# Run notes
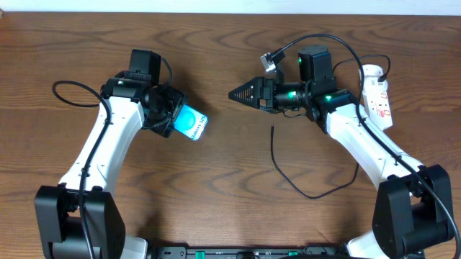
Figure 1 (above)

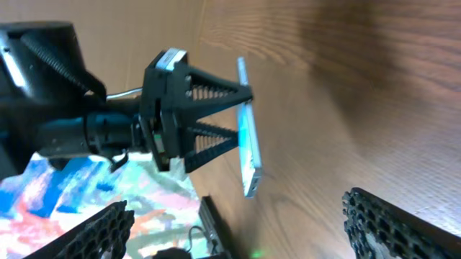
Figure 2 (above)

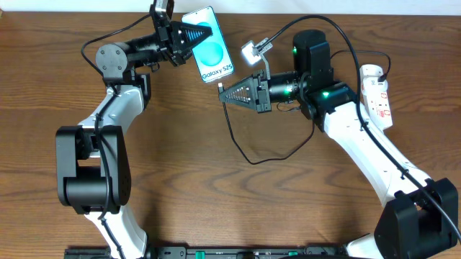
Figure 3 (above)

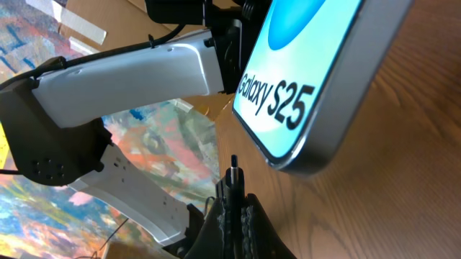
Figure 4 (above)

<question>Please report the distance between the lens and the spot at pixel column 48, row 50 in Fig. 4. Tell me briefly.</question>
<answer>30.5 inches.</answer>
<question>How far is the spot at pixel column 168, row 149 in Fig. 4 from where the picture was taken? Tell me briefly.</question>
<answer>Maybe 41.5 inches.</answer>
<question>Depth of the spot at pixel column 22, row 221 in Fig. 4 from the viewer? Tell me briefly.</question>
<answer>Estimated at 48.8 inches.</answer>
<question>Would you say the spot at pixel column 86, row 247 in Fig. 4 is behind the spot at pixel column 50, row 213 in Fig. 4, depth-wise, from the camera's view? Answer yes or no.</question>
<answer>Yes.</answer>
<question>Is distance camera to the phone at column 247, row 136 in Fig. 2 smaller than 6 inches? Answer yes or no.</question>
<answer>No.</answer>
